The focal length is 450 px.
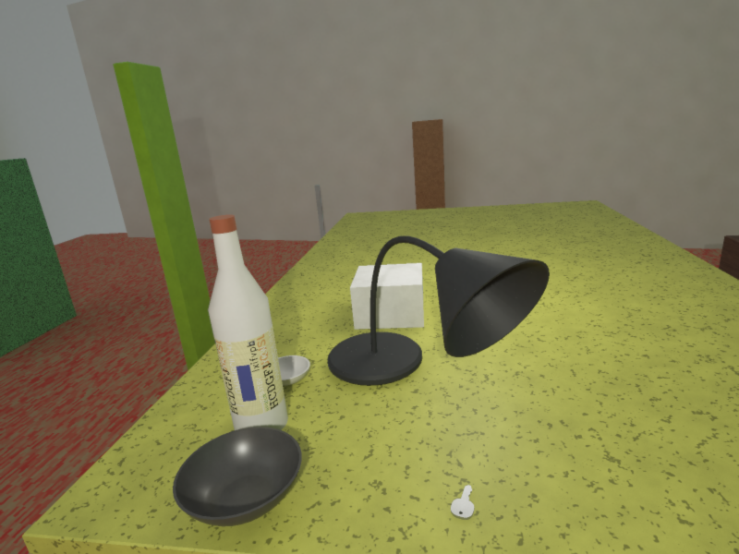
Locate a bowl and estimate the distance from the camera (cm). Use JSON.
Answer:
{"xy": [293, 368], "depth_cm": 77.3}

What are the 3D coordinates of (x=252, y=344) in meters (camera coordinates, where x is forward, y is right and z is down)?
(0.569, -0.148, 0.086)

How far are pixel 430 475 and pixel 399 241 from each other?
0.298 meters

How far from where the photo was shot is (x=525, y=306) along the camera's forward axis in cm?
53.3

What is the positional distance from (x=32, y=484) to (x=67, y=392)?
641mm

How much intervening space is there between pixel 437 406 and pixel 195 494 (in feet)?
1.090

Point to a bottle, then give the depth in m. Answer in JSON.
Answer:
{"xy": [244, 336], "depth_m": 0.561}

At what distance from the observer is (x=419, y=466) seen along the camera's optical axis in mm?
539

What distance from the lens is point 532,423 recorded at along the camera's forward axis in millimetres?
597

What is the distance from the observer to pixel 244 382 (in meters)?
0.581

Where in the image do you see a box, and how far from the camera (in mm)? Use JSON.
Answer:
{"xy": [391, 296], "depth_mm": 881}

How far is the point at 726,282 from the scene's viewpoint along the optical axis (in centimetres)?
98.4

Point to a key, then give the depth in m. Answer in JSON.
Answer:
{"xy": [463, 505], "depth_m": 0.477}

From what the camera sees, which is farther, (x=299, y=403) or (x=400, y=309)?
(x=400, y=309)

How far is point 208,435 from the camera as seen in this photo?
2.065ft

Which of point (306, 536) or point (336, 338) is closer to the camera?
point (306, 536)

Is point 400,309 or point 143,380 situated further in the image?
point 143,380

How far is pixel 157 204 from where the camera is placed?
6.033 feet

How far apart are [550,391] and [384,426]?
9.88 inches

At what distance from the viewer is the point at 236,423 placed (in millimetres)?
613

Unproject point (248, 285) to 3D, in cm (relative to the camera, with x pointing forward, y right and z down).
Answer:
(56.2, -15.2, 1.1)
